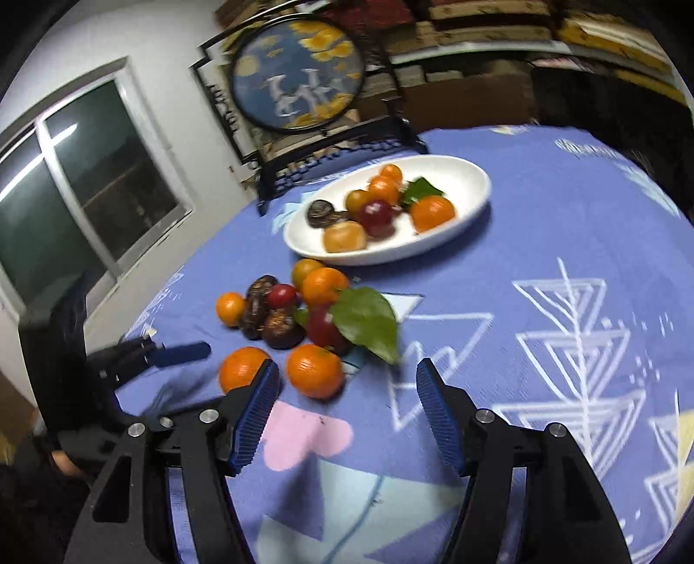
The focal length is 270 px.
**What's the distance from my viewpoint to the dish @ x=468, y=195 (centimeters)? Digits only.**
27.5

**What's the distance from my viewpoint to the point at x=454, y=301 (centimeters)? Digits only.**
19.8

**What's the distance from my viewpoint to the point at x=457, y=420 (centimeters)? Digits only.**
7.6

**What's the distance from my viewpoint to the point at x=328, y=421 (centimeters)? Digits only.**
16.0

